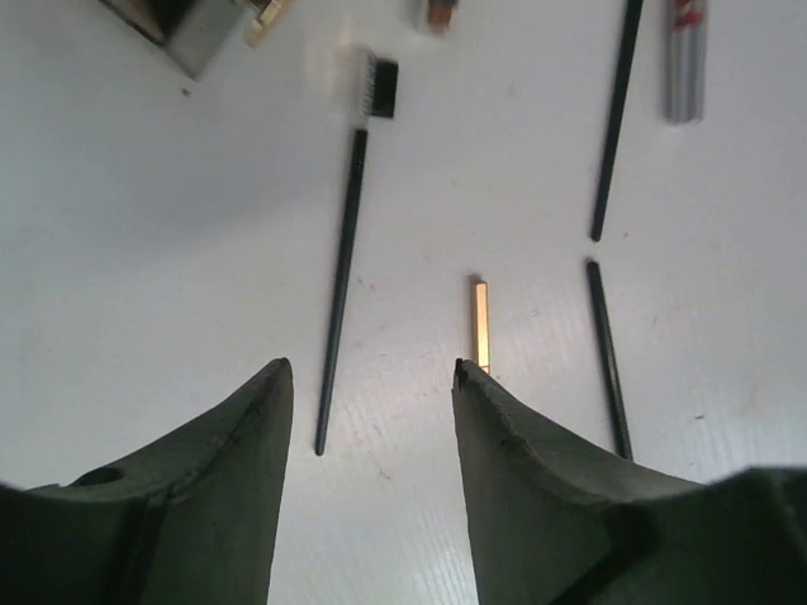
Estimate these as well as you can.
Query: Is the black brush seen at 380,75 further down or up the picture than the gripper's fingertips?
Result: Up
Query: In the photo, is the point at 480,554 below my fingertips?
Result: Yes
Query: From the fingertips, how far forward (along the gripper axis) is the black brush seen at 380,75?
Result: Approximately 131mm
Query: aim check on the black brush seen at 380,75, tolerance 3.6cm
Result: Yes
